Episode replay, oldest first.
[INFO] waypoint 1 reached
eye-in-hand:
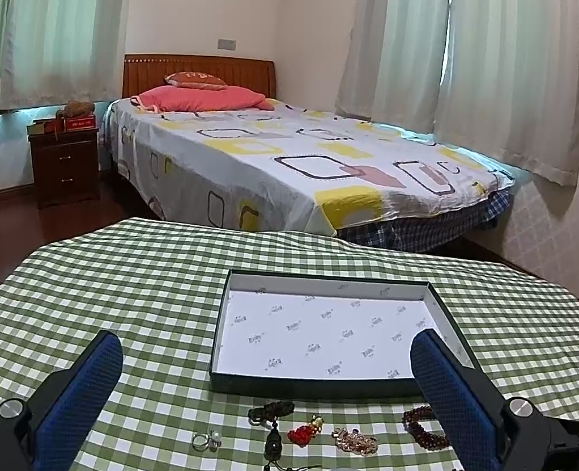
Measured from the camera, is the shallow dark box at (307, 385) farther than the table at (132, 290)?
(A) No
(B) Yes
(A)
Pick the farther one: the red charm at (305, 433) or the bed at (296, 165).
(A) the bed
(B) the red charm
(A)
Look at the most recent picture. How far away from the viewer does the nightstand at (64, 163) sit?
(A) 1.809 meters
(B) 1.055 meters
(A)
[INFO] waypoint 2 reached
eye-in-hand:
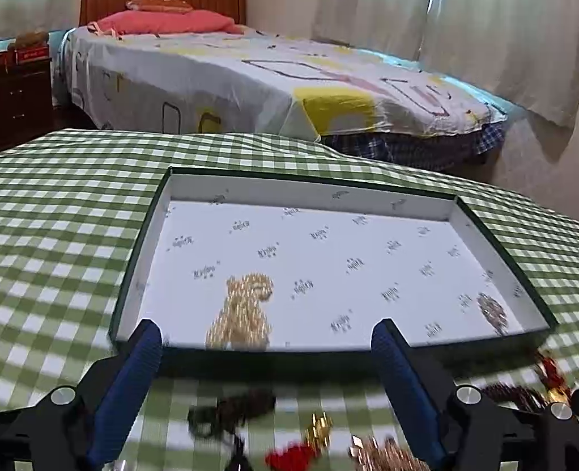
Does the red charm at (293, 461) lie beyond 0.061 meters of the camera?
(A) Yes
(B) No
(A)
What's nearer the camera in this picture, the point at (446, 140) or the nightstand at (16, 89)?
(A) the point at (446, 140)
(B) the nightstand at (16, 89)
(A)
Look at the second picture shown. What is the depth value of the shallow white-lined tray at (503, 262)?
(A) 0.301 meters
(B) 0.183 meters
(A)
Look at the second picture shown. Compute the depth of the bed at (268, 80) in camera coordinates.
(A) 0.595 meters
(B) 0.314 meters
(A)
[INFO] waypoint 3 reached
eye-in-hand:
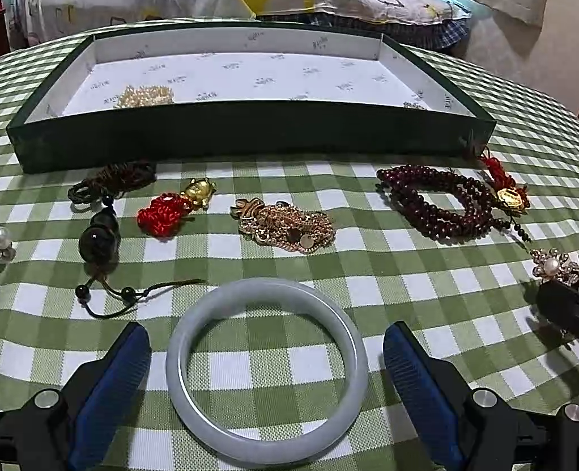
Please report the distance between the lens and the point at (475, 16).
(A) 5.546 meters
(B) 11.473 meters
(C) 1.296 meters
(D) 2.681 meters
(C)
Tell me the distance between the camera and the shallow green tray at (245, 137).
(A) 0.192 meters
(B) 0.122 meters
(A)
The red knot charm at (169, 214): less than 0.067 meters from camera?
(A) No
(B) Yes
(A)
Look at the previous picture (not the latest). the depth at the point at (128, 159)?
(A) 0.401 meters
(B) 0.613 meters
(A)
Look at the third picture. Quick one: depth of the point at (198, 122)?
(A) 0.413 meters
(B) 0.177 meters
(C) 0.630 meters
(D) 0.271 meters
(B)
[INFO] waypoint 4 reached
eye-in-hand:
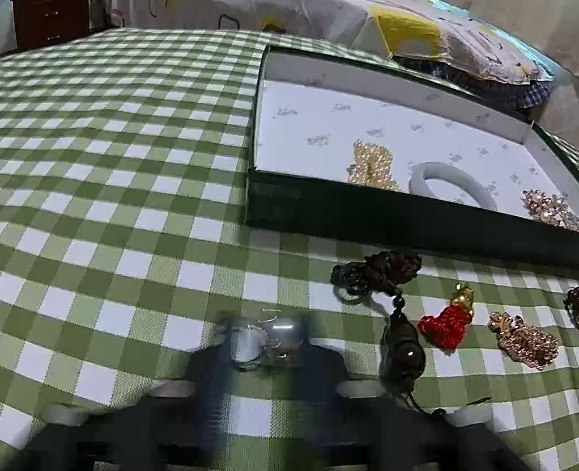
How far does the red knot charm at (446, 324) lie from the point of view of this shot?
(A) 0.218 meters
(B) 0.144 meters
(B)
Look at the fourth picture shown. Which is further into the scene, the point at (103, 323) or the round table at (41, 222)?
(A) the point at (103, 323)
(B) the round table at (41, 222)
(B)
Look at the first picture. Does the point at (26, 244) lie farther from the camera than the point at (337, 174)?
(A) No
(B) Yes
(B)
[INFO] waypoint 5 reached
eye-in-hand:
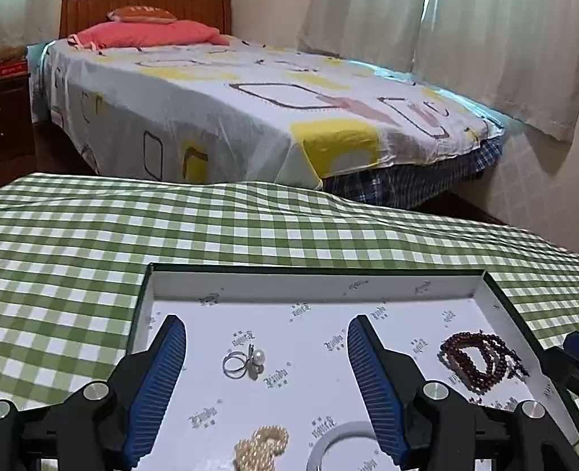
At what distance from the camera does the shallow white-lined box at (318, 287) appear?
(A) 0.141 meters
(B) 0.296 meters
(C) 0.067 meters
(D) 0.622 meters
(B)
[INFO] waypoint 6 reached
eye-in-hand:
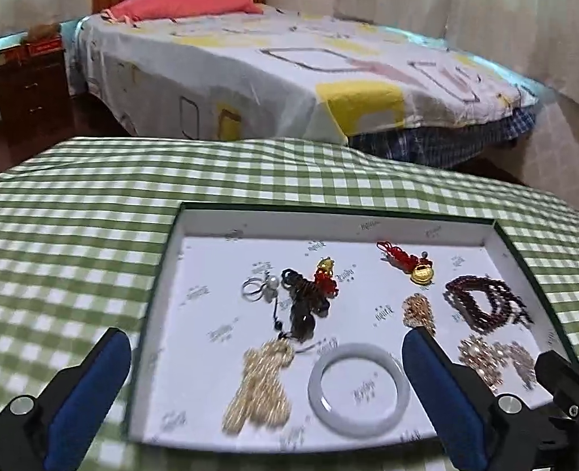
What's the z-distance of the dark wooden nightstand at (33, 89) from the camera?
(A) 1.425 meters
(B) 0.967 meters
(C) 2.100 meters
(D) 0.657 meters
(A)
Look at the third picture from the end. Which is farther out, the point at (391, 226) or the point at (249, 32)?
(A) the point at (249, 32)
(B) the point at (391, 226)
(A)
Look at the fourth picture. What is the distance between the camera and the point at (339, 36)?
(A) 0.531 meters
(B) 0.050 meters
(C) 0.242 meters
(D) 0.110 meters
(A)
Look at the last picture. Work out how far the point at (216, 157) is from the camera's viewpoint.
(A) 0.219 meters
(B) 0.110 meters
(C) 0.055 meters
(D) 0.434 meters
(D)
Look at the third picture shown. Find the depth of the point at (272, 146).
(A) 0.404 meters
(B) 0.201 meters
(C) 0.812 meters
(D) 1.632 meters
(B)
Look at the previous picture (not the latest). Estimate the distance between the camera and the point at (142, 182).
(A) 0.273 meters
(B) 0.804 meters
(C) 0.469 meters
(C)
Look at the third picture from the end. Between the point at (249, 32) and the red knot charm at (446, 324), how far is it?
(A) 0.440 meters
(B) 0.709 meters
(A)
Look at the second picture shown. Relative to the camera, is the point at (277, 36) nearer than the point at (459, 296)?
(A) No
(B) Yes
(A)
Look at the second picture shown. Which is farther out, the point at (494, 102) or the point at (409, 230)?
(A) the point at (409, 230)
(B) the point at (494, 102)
(B)
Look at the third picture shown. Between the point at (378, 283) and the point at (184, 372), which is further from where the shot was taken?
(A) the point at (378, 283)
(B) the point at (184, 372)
(A)
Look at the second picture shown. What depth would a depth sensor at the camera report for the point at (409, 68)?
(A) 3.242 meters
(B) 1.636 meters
(B)
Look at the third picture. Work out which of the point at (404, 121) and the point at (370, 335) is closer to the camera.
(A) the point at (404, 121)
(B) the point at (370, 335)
(B)
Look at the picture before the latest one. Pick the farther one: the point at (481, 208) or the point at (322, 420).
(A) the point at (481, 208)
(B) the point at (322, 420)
(A)
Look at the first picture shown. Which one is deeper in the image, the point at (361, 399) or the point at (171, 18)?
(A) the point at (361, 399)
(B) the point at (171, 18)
(B)
